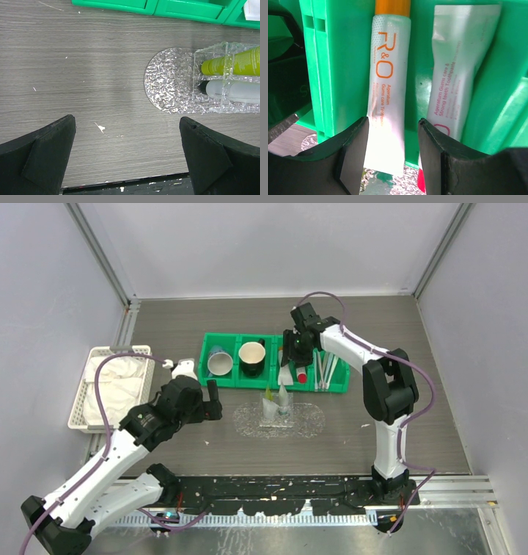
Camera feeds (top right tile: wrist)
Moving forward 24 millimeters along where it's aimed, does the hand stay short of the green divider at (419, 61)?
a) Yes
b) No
a)
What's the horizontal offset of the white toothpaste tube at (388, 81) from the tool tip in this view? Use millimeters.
left 3 millimeters
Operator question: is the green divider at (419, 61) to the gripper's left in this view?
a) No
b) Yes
a)
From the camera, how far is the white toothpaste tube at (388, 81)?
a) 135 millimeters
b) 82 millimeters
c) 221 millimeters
a)
